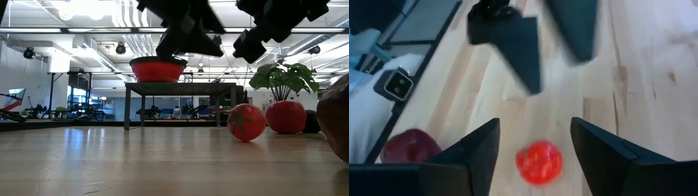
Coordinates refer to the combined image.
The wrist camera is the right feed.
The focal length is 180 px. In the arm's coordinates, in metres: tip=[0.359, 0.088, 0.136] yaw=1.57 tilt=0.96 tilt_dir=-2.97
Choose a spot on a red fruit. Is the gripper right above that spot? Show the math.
Red fruit: at (539, 162)
Spot straight below the gripper: (554, 163)
Gap right in the picture: about -0.015 m
Gap up in the picture: about 0.000 m
Picture right, in the arm's axes = (cos(yaw), sin(yaw)) = (cos(1.57), sin(1.57)) = (0.001, 1.000)
Picture up, in the arm's axes = (-sin(yaw), cos(yaw)) = (-1.000, 0.001)
Move = gap right * picture right + gap up * picture up = -0.015 * (0.001, 1.000) + 0.000 * (-1.000, 0.001) = (0.000, -0.015) m
New position = tip + move = (0.359, 0.088) + (0.000, -0.015) = (0.359, 0.073) m
Length of the move = sqrt(0.000^2 + (-0.015)^2) = 0.015 m
Lined up (within 0.02 m)? 0.015 < 0.02, so yes
